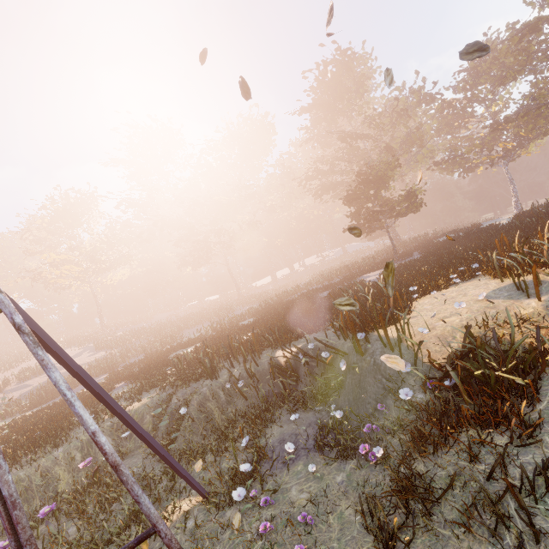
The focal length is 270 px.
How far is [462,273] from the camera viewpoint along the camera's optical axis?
10.2 meters

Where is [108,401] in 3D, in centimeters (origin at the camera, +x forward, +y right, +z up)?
(376, -227, -174)

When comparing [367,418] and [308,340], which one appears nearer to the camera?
[367,418]

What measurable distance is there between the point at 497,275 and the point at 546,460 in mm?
7278

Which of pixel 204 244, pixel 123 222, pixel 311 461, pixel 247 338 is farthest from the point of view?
pixel 123 222

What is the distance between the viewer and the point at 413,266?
1574cm

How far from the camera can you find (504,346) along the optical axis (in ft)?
18.7

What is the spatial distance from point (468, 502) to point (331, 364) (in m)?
5.16

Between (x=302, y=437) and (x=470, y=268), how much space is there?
8.27 meters

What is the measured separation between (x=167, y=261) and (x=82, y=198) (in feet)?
62.1

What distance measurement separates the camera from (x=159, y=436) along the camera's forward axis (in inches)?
357

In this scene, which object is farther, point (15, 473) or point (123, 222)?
point (123, 222)

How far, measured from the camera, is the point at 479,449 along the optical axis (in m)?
3.91

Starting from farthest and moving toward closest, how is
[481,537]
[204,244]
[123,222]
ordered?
[123,222]
[204,244]
[481,537]

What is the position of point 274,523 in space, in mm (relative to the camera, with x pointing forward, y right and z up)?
(4406, -7, -4000)

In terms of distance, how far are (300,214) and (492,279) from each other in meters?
58.6

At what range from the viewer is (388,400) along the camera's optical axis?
566cm

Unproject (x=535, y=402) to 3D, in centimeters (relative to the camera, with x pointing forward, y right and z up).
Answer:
(434, 413, -203)

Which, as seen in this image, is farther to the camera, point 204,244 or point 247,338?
point 204,244

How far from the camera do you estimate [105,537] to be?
545 cm

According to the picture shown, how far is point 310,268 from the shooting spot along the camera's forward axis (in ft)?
232

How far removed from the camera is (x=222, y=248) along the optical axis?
5025 cm

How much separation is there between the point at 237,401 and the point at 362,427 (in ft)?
16.3
